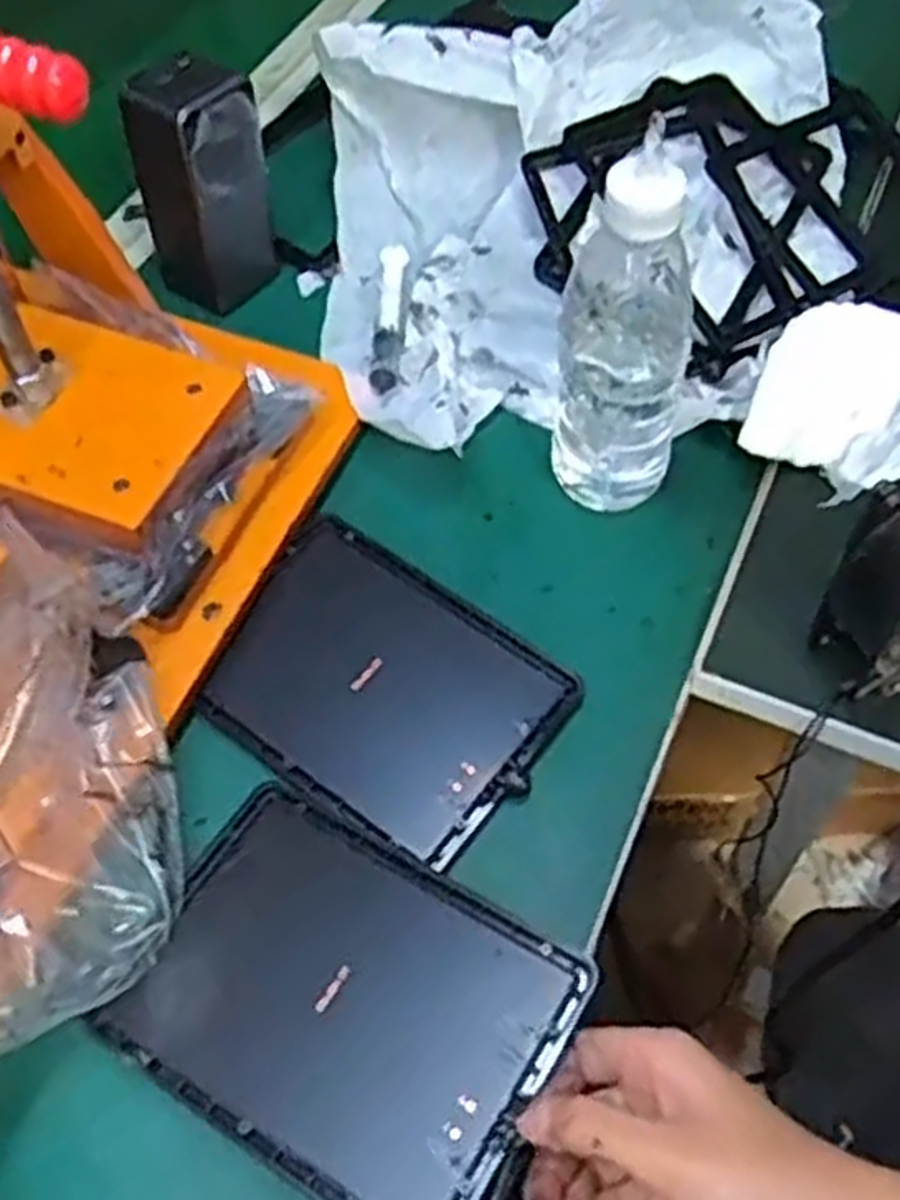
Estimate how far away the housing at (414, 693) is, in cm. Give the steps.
Edge pixels: (251, 605), (529, 790)
Physical size ≈ 15.4 cm
Apparent size = sqrt((529 - 251)^2 + (790 - 605)^2) = 334 px
Focal length ≈ 1120 px
Depth = focal length * physical size / apparent size = 1120 * 15.4 / 334 = 51.6 cm
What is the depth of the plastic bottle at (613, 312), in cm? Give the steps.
Edge pixels: (653, 119), (630, 509)
Physical size ≈ 18.1 cm
Apparent size = sqrt((653 - 630)^2 + (509 - 119)^2) = 391 px
Depth = focal length * physical size / apparent size = 1120 * 18.1 / 391 = 51.8 cm
